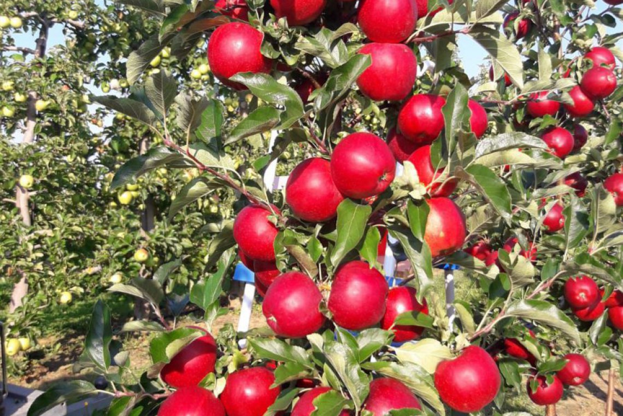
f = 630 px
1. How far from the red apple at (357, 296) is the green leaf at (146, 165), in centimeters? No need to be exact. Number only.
28
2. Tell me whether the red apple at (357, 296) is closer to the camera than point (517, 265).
yes
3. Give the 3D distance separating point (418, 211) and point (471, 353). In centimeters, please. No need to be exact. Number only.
21
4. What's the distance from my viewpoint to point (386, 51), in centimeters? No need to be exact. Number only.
73
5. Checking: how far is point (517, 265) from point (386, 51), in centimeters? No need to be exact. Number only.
36
